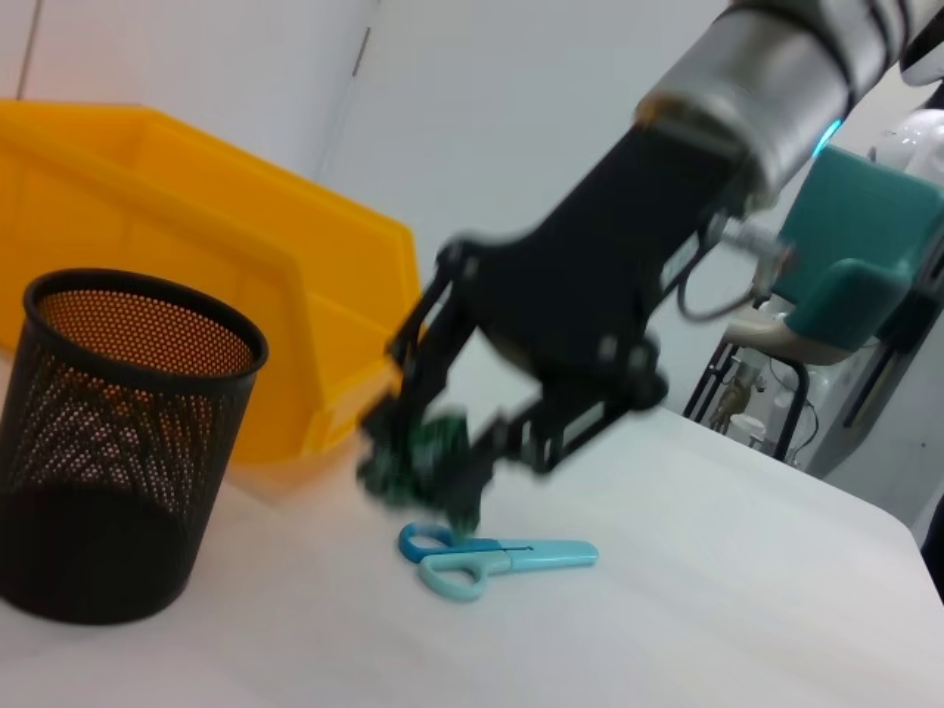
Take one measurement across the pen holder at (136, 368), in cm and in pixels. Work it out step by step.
Physical span: about 12.8 cm
Edges: (87, 622), (155, 279)
Span in pixels = sqrt((155 - 87)^2 + (622 - 279)^2) = 350 px
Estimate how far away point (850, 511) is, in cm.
72.8
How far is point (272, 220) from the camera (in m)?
0.529
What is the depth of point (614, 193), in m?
0.313
